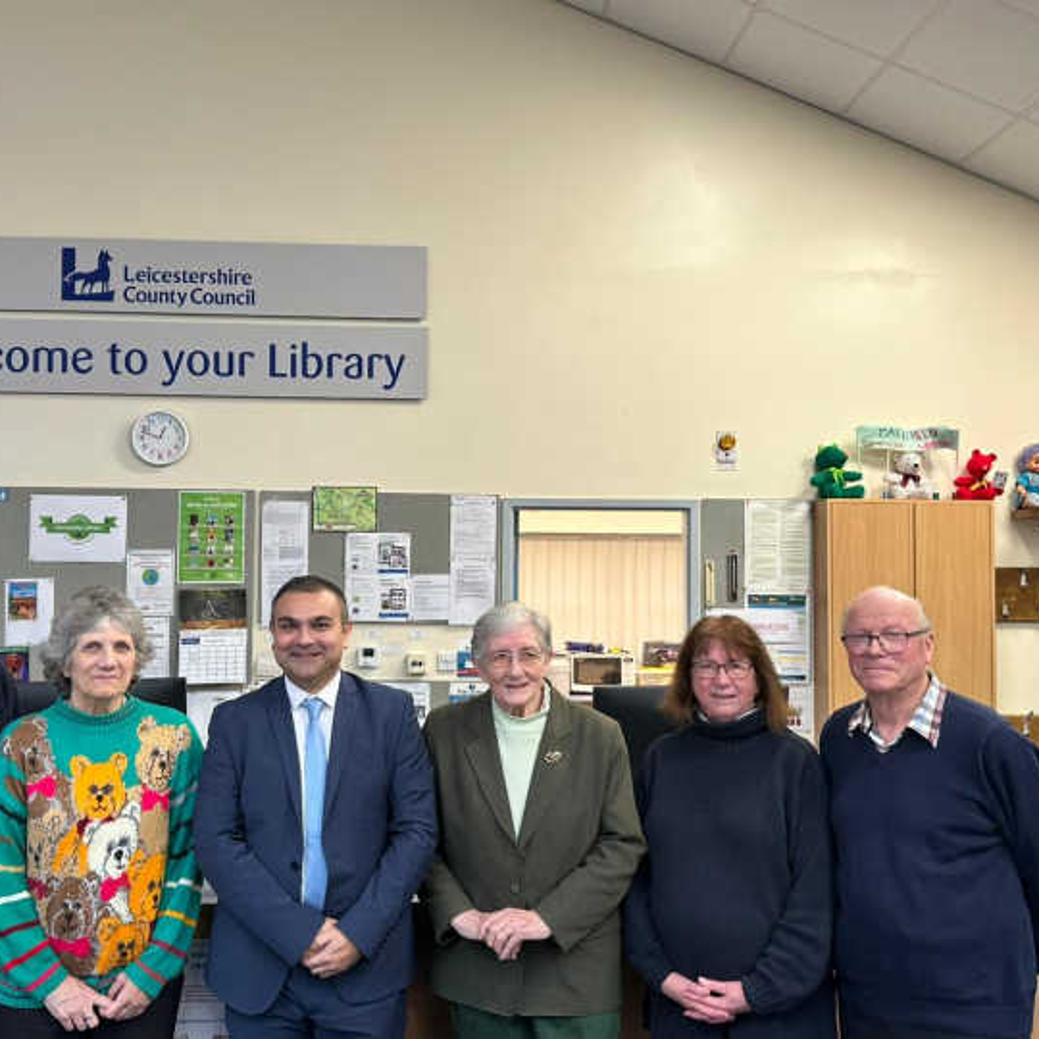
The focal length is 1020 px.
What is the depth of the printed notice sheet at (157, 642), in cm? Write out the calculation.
Edges: (154, 616), (156, 678)
Physical size ≈ 27.8 cm
Size in the image = √((156 − 154)² + (678 − 616)²) = 62 px
Distance = focal length × physical size ÷ size in the image = 1020 × 27.8 ÷ 62 = 457.4 cm
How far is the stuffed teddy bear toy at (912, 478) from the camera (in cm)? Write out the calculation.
Edges: (884, 483), (933, 483)
Physical size ≈ 22.4 cm
Size in the image = 933 − 884 = 49 px
Distance = focal length × physical size ÷ size in the image = 1020 × 22.4 ÷ 49 = 466.3 cm
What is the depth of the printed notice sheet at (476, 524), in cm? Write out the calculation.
Edges: (473, 494), (473, 561)
Physical size ≈ 30.5 cm
Size in the image = 561 − 494 = 67 px
Distance = focal length × physical size ÷ size in the image = 1020 × 30.5 ÷ 67 = 464.3 cm
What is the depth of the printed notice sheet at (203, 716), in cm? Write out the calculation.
Edges: (241, 686), (202, 742)
Physical size ≈ 30.7 cm
Size in the image = √((241 − 202)² + (742 − 686)²) = 68 px
Distance = focal length × physical size ÷ size in the image = 1020 × 30.7 ÷ 68 = 460.5 cm
